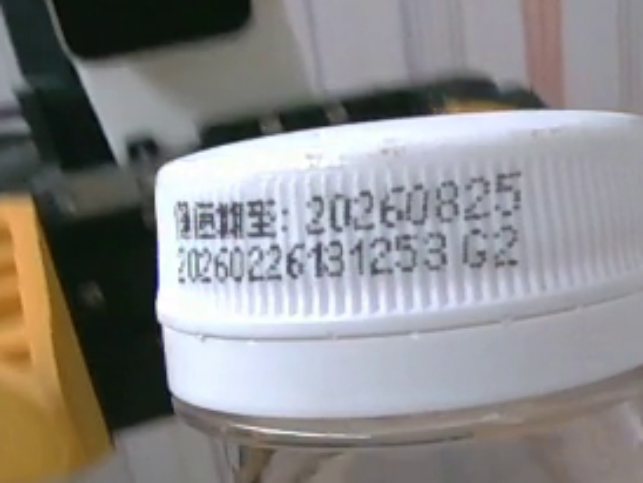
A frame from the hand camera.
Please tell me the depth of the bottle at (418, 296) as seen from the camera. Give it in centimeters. 7.3 centimeters.
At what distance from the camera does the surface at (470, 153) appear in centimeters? 7.3 centimeters.
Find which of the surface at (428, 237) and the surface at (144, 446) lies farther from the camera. The surface at (144, 446).
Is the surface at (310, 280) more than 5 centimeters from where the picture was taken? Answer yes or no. Yes.
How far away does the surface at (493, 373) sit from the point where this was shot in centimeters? 7.2 centimeters.
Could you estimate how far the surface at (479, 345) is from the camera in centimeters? 7.2 centimeters.
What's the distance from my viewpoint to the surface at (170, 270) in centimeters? 8.4 centimeters.
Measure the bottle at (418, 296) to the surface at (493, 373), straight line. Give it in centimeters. 0.9 centimeters.
